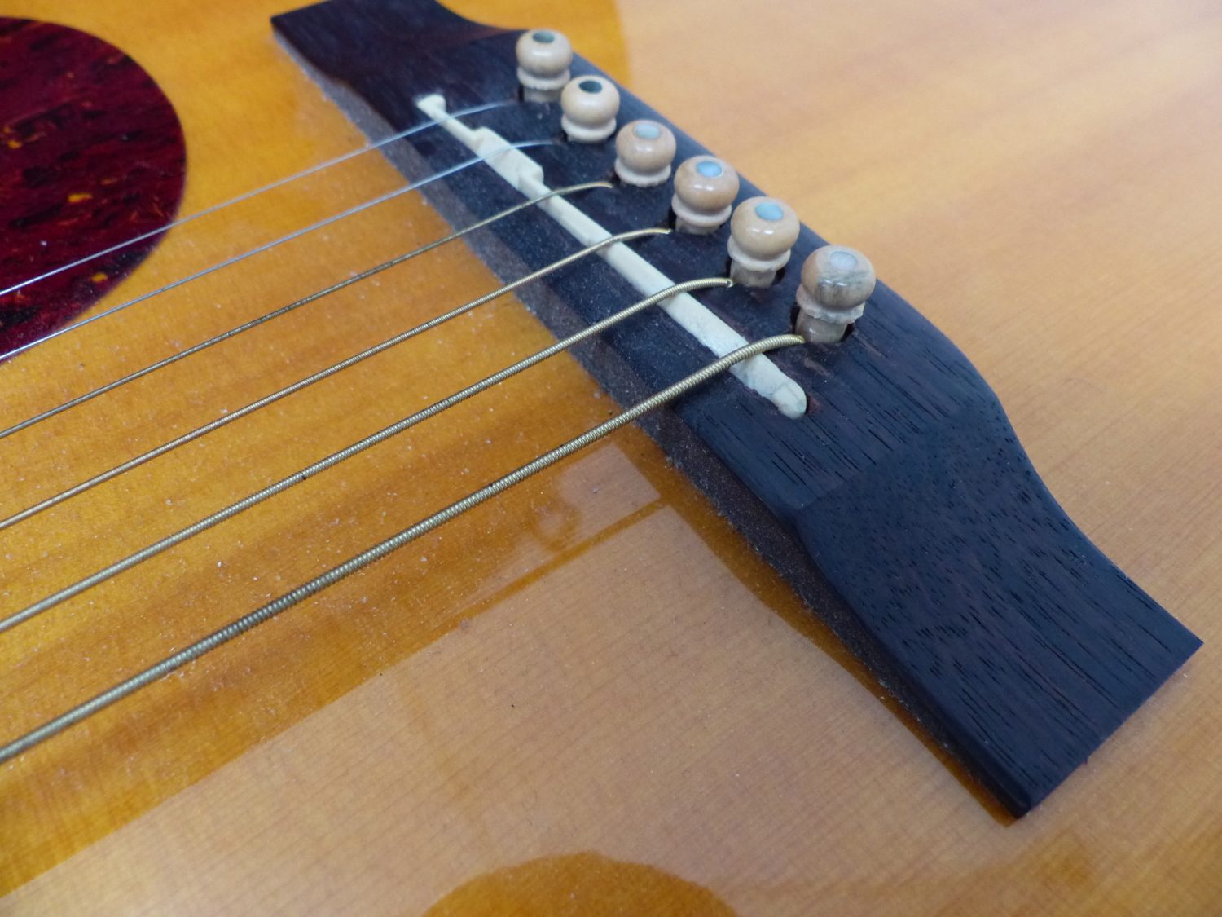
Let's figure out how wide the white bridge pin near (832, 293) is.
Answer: 0.7cm.
